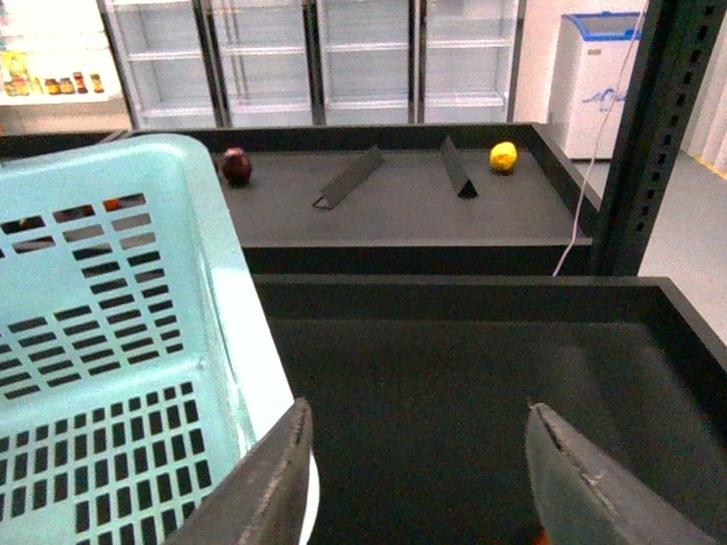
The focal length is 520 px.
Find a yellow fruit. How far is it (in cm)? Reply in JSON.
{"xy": [502, 155], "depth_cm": 125.5}
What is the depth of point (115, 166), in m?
0.29
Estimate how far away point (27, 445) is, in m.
0.37
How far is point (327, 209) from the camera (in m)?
1.14
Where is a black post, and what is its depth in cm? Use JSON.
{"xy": [683, 20], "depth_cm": 55.6}
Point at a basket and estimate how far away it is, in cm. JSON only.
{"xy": [122, 377], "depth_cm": 39.9}
